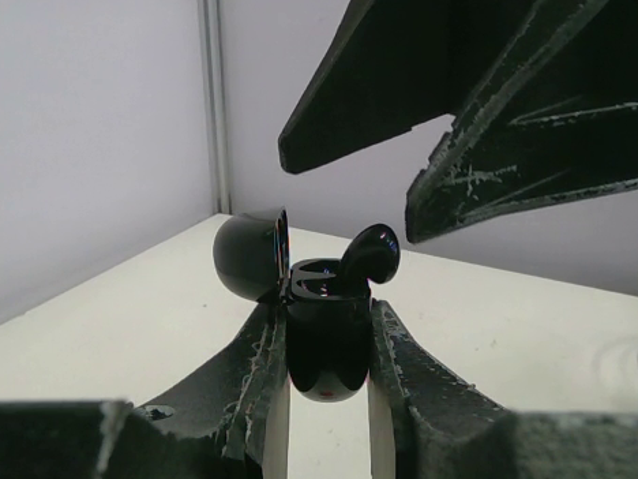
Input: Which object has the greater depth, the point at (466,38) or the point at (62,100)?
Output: the point at (62,100)
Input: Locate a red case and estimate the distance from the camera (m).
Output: I can't find the red case in this picture.
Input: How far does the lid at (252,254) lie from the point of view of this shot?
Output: 0.123 m
